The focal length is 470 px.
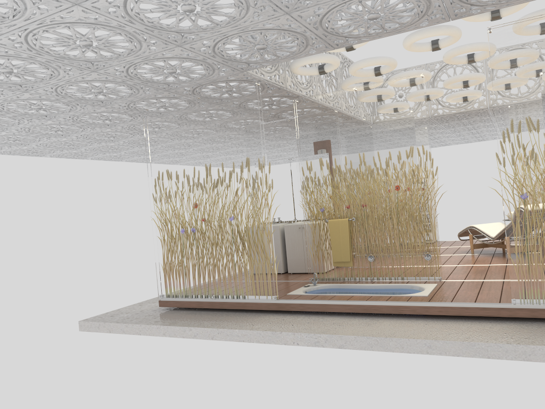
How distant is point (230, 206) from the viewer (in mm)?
5825

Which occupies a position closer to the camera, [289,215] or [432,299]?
[432,299]

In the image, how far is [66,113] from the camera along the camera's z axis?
716 cm

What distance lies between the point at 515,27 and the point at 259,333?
3834mm

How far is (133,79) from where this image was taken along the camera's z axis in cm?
571

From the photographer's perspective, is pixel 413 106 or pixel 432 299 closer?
pixel 432 299

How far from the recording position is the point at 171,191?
20.5ft

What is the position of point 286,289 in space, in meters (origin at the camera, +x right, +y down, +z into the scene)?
(0.19, 1.13, 6.22)

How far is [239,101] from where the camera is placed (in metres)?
5.71

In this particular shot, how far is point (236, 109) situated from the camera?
5736mm

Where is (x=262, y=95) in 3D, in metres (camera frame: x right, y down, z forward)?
(-0.15, -1.64, 7.12)

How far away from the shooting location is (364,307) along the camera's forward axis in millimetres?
5097

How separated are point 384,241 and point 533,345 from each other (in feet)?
8.57

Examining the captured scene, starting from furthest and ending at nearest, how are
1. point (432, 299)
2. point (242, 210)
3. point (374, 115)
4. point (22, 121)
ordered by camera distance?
point (22, 121) > point (374, 115) > point (242, 210) > point (432, 299)

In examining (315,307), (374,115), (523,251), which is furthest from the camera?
(374,115)

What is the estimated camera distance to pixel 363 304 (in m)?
5.10

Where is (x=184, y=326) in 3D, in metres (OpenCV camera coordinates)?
(-1.00, 1.39, 5.38)

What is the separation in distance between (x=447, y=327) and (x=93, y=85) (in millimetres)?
4896

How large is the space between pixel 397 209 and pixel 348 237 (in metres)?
0.74

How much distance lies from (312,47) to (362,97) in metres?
1.43

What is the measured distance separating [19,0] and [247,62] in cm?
252

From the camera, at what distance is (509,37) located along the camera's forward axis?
434 cm

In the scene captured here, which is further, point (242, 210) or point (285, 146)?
point (285, 146)
